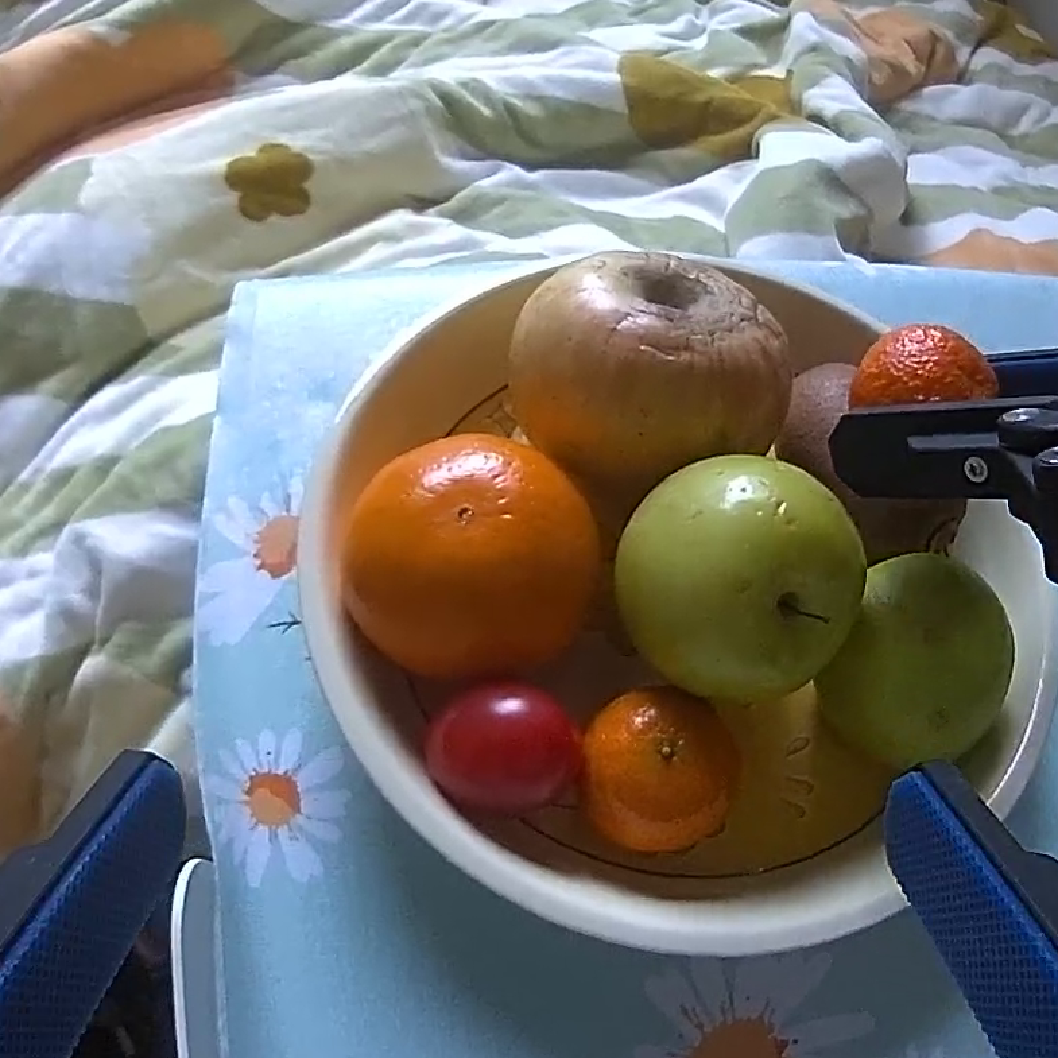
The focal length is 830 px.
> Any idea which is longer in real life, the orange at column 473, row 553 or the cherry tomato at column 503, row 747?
the orange
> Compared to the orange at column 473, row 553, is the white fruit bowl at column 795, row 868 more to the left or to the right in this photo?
right
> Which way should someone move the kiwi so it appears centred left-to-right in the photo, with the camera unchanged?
left
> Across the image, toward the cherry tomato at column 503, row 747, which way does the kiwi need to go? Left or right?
left
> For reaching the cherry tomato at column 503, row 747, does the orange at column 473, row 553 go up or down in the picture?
down
